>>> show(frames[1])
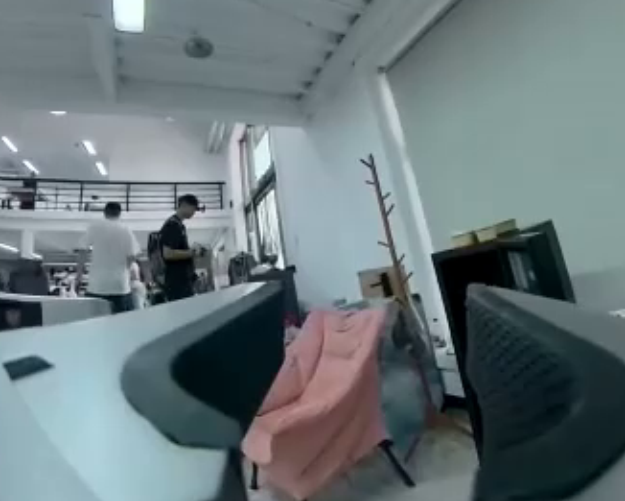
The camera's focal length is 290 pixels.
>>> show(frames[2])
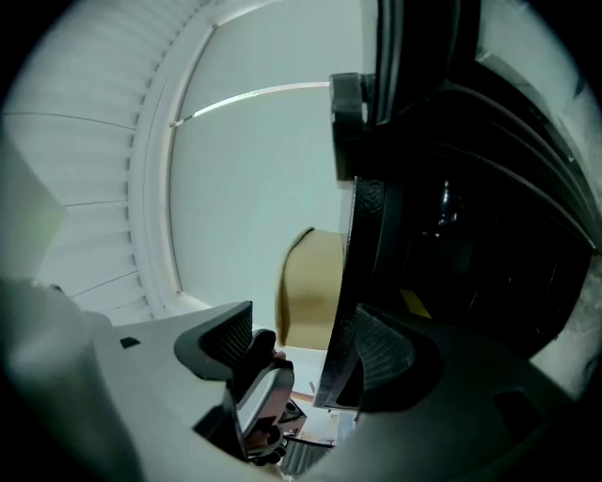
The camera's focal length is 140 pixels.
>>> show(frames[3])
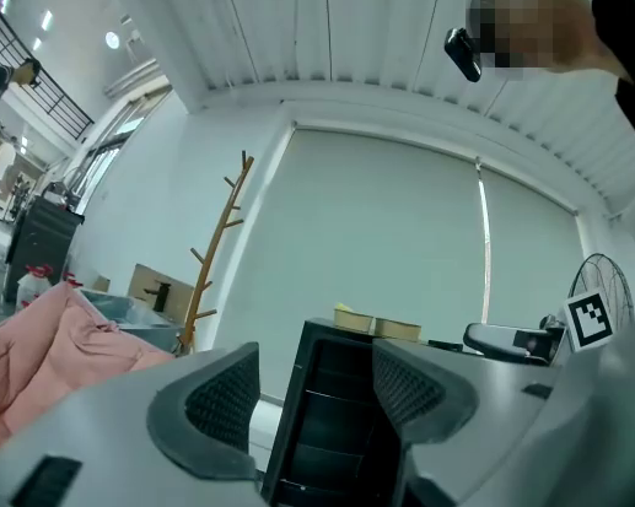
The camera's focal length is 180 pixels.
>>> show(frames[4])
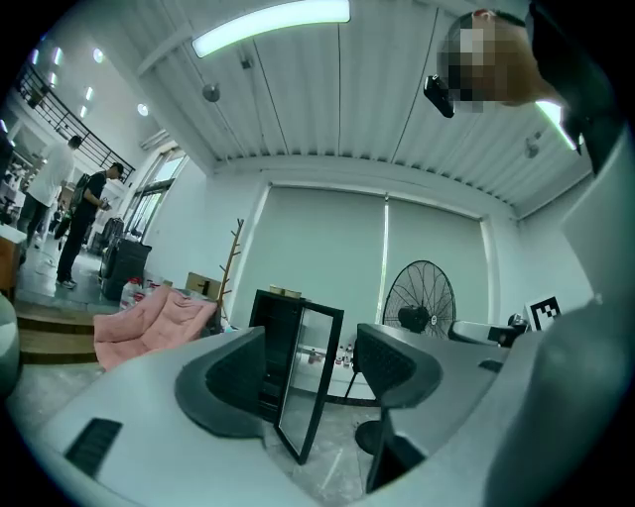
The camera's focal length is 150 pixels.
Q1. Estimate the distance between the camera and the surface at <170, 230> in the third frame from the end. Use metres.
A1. 1.07 metres

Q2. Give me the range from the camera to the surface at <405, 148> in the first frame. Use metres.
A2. 1.97 metres

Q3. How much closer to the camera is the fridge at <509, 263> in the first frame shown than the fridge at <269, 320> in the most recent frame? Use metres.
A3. 0.41 metres

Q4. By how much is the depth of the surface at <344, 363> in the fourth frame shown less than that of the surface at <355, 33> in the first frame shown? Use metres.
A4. 0.50 metres

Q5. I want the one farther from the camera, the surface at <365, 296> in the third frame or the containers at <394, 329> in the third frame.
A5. The surface at <365, 296> in the third frame

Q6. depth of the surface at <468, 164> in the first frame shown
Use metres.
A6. 1.53 metres

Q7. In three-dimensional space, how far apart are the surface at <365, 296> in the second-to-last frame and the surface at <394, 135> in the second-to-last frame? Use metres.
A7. 1.34 metres

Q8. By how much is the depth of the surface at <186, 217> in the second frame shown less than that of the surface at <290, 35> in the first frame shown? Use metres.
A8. 0.91 metres

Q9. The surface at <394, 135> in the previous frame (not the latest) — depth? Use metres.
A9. 1.35 metres

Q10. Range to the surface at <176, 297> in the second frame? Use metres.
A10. 1.16 metres

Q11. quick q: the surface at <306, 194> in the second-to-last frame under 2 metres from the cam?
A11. Yes

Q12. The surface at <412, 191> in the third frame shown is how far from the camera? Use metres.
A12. 1.24 metres

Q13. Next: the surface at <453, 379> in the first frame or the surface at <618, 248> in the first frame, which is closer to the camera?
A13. The surface at <618, 248> in the first frame

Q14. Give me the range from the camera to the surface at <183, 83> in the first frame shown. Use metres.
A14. 2.40 metres

